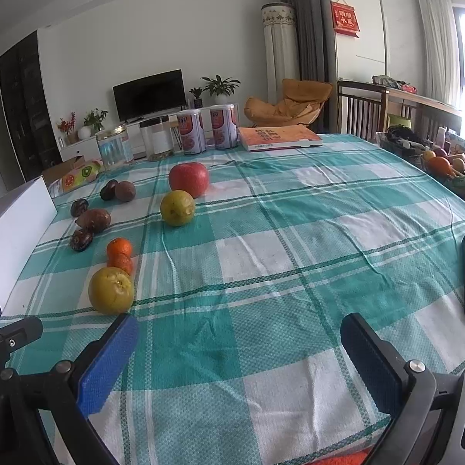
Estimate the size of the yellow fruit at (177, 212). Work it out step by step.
Real size ≈ 5.0 cm
Opposite edges: (177, 190), (177, 226)
Size in pixels = 226 - 190 = 36 px
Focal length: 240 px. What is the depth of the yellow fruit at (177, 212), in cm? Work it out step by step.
Distance from the camera = focal length × real size / size in pixels = 240 × 5.0 / 36 = 33.3 cm
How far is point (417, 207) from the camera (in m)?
0.324
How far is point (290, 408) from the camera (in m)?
0.139
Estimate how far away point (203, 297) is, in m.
0.227
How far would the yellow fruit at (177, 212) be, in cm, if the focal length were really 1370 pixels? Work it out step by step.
Distance from the camera = focal length × real size / size in pixels = 1370 × 5.0 / 36 = 190.3 cm
